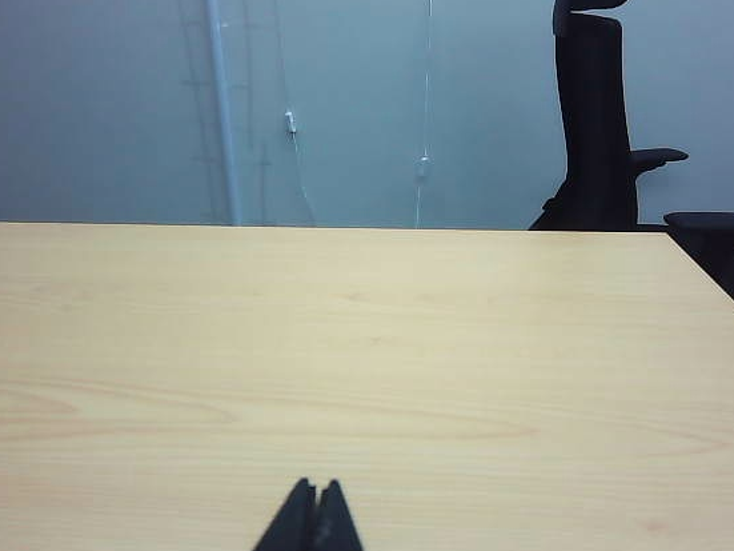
<question>Let me check the distance from the surface at (x=528, y=135) to the surface at (x=107, y=126). Measure in m. Return JSON.</question>
<answer>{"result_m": 1.36}</answer>
<question>Estimate the true distance between the surface at (x=714, y=403) and the surface at (x=121, y=134). Measure in m. Return JSON.</question>
<answer>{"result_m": 1.95}</answer>
<question>How far away does the surface at (x=213, y=194) sit from the point where this was shot in m? Return JSON.</question>
<answer>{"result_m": 2.06}</answer>
<question>Does the surface at (x=121, y=134) lie farther from the camera than the surface at (x=309, y=236)? Return JSON.</question>
<answer>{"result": true}</answer>
<question>If you measured straight from the surface at (x=309, y=236) to the surface at (x=702, y=35) with a ruler, what would you get in m? Return JSON.</question>
<answer>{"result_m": 1.63}</answer>
<question>the surface at (x=714, y=403) or the surface at (x=107, y=126) nearer to camera
Return JSON.</question>
<answer>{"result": "surface at (x=714, y=403)"}</answer>
<question>Please tell me the depth of the surface at (x=528, y=135) as seen from the camera. Measure in m. Return JSON.</question>
<answer>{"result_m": 1.96}</answer>
<question>depth of the surface at (x=702, y=35)
Measure in m. Return JSON.</question>
<answer>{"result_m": 1.78}</answer>
